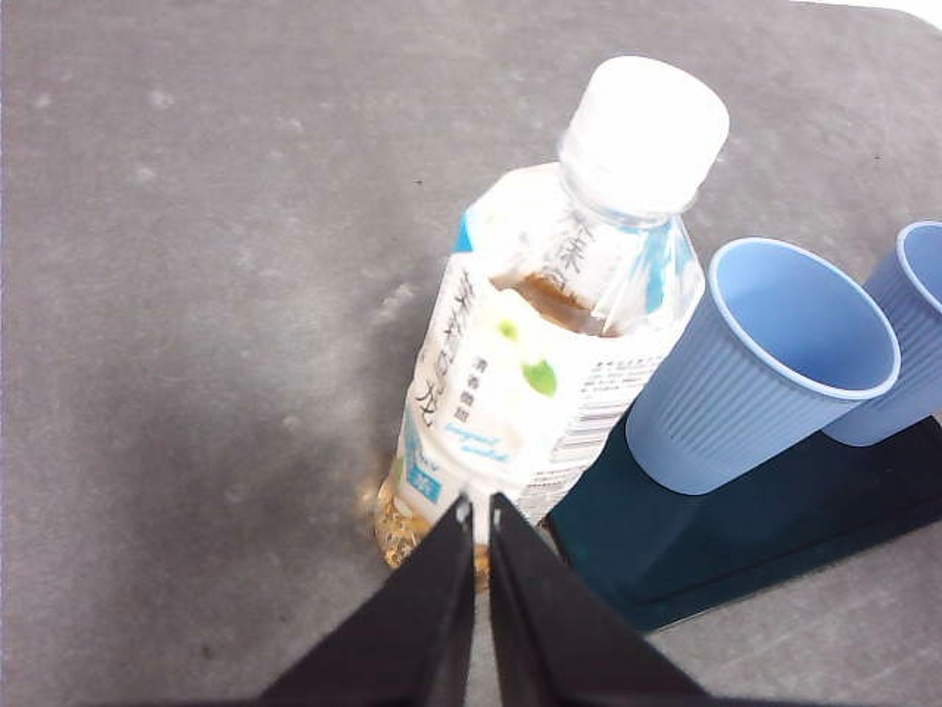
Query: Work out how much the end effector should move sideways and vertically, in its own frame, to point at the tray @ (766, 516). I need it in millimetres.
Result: right by 141mm / down by 123mm
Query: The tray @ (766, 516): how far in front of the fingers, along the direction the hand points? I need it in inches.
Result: 7.2in
